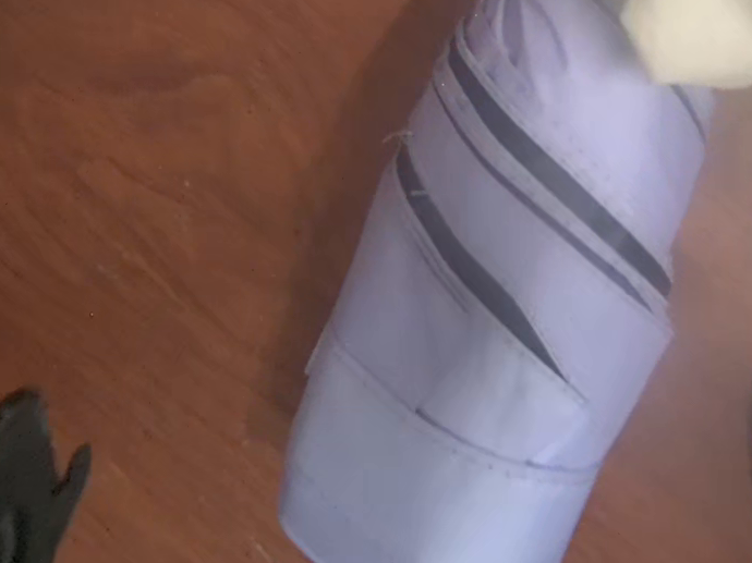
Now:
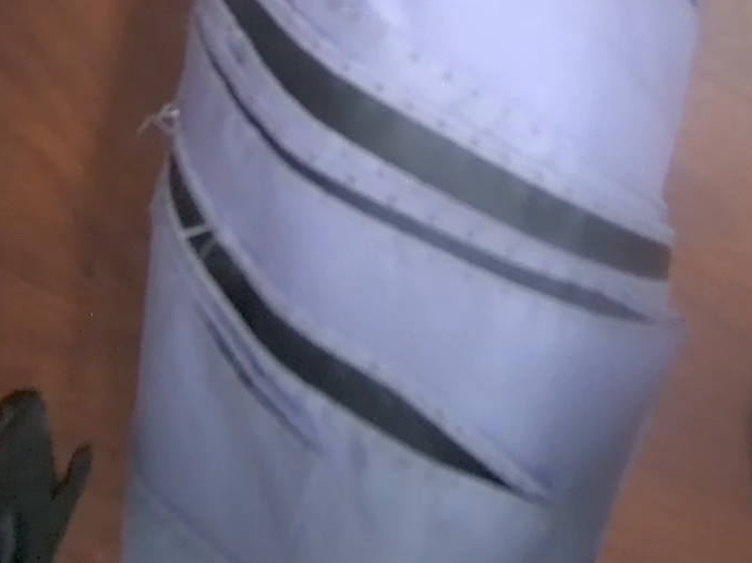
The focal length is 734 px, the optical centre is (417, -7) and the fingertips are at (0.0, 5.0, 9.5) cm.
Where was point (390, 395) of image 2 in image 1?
[510, 302]
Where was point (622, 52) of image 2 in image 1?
[658, 150]
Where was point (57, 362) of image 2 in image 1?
[257, 290]
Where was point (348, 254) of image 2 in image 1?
[502, 217]
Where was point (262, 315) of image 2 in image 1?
[449, 243]
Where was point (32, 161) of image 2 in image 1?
[283, 155]
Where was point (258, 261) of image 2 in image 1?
[451, 214]
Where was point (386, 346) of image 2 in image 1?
[512, 273]
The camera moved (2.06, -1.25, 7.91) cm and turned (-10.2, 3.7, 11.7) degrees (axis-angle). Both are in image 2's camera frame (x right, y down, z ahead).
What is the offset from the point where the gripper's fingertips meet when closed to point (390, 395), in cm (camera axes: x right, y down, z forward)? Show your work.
Match in image 1: (510, 302)
Lens distortion: small
With the camera's turn undone = (510, 302) rotated by (10.2, -3.7, -11.7) degrees = (503, 138)
Shift in y = 138 − 395 = -257 px
Pixels from centre = 138 − (-7) = 145 px
Depth = (focal length × move down − pixels from centre × move ahead) / shift = (734 × (-1.25) − 145 × 7.91) / (-257) = (-917.5 − 1146.95) / (-257) = -2064.45 / (-257) = 8.0 cm
Right of the camera ≈ -0.3 cm
Down from the camera ≈ 4.1 cm
From the fingertips = (right, down, depth) − fingertips = (-0.3, 4.1, 8.0) − (0.0, 5.0, 9.5) = (-0.3, -0.9, -1.5) cm
Between the fingers? maybe
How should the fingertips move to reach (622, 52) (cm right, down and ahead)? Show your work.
Match in image 1: (658, 150)
Lens distortion: small, but non-square pixels can throw off triangulation
Depth by eye ≈ 8.0 cm
Right of the camera = (x − centre x) × depth / focal length = (622 − 417) × 8.0 / 734 = 2.2 cm
Down from the camera = (y − centre y) × depth / focal length = (52 − (-7)) × 8.0 / 734 = 0.6 cm
From the fingertips = (right, down, depth) − fingertips = (2.2, 0.6, 8.0) − (0.0, 5.0, 9.5) = (2.2, -4.4, -1.5) cm
Between the fingers? no
